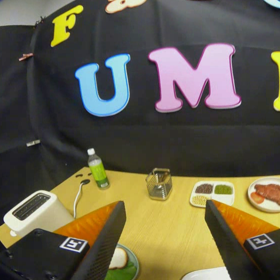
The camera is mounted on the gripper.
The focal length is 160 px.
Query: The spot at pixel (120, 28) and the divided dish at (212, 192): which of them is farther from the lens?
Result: The spot at pixel (120, 28)
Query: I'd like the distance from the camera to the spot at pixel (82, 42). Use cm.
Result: 73 centimetres
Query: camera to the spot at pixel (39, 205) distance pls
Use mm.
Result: 379 millimetres
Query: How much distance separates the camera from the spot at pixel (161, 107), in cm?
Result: 69 centimetres
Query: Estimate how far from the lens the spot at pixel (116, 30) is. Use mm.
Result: 635 millimetres
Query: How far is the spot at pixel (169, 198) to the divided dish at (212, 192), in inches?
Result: 6 inches
